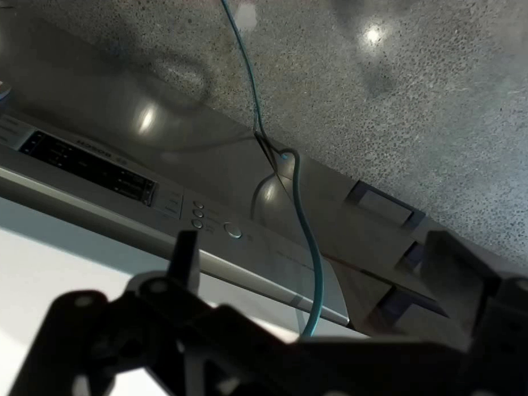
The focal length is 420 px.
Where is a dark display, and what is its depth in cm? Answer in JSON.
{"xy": [42, 146], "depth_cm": 37.1}
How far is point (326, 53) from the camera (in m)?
1.071
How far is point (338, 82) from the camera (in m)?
1.109
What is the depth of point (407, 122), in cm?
118.1
